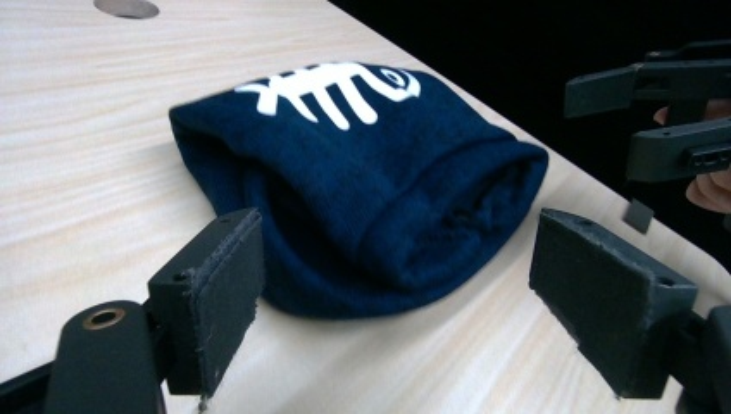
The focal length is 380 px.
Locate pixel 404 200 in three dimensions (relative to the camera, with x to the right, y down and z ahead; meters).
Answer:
(0.020, -0.003, 0.194)

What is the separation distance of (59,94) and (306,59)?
19.6cm

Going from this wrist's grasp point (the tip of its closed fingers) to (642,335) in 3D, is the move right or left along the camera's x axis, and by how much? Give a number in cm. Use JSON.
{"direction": "right", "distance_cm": 3.9}

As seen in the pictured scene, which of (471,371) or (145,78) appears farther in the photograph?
(145,78)

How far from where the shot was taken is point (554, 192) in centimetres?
31.6

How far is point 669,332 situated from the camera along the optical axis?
2.56 inches

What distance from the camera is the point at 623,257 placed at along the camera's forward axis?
0.230 ft

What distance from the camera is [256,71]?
1.038 feet

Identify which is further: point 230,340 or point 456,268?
point 456,268

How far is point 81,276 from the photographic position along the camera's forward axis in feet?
0.521

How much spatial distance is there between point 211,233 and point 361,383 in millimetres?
112

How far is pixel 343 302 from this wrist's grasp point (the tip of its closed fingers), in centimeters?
5.8

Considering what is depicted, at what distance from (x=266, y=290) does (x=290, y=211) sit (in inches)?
1.55

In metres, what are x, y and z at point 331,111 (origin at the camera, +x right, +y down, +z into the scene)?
(-0.021, -0.058, 0.227)

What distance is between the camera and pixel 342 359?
0.545ft

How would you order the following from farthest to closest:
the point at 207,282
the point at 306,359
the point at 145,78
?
the point at 145,78, the point at 306,359, the point at 207,282

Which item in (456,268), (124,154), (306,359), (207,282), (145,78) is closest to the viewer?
(207,282)

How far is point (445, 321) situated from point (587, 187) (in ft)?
0.749

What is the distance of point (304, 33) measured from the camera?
0.397 meters

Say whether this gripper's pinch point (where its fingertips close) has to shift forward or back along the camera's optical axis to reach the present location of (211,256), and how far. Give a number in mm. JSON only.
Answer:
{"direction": "back", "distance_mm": 43}

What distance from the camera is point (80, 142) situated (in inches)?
8.27

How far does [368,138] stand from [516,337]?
0.456 ft

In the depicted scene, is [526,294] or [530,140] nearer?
[526,294]

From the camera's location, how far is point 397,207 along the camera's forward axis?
18.7 cm

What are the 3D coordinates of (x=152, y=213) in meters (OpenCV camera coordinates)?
(-0.109, 0.003, 0.191)

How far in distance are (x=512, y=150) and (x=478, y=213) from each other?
56 millimetres

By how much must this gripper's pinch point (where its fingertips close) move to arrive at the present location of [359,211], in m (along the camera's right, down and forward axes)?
(-0.013, -0.006, 0.062)
